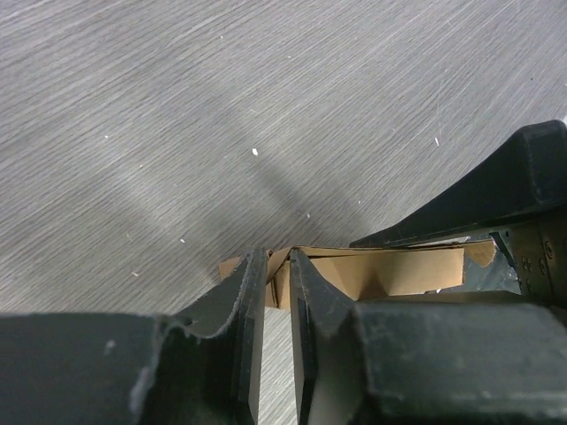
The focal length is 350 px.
### Depth to the point at (109, 158), please.
Roughly 0.209 m

### Report the depth value at the point at (532, 231).
Roughly 0.130 m

### Under 0.4 m from the camera, the box wall at (407, 270)?
Yes

### Q: distance between the point at (330, 173) and the box wall at (407, 270)?
Roughly 0.112 m

### how far between the point at (48, 53) and the point at (484, 124)
Roughly 0.382 m

### Judging from the image, how far is the point at (490, 284) from the point at (109, 158)?
Roughly 0.360 m

